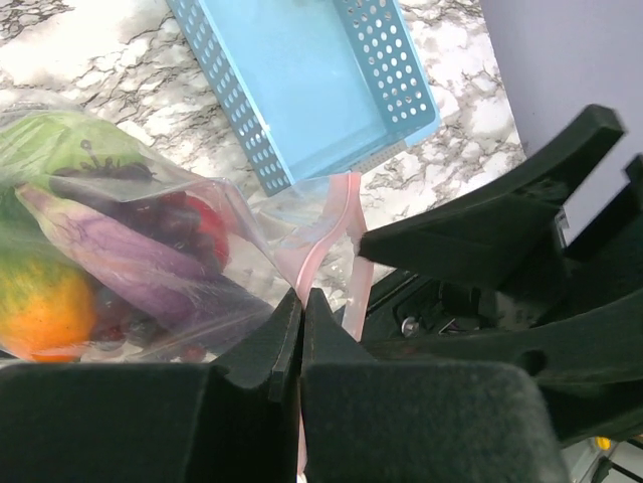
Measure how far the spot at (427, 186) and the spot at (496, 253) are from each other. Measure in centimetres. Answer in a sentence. Taking depth into account, the spot at (427, 186) and the spot at (496, 253) are 38.0 cm apart.
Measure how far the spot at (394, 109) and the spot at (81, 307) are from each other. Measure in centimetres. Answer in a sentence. Taking depth into account, the spot at (394, 109) and the spot at (81, 307) are 40.4 cm apart.
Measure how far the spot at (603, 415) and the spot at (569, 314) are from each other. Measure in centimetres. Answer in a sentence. Taking depth into account, the spot at (603, 415) and the spot at (569, 314) are 4.6 cm apart.
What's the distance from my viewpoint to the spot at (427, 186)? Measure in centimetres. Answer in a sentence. From the lens, the spot at (427, 186) is about 55.4 cm away.
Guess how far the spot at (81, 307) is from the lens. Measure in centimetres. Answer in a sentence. Seen from the camera, the spot at (81, 307) lies at a depth of 21.1 cm.
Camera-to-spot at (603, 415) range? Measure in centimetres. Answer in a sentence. The spot at (603, 415) is at a depth of 10.7 cm.
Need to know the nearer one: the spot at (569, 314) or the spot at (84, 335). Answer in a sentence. Checking the spot at (569, 314) against the spot at (84, 335), the one with less depth is the spot at (569, 314).
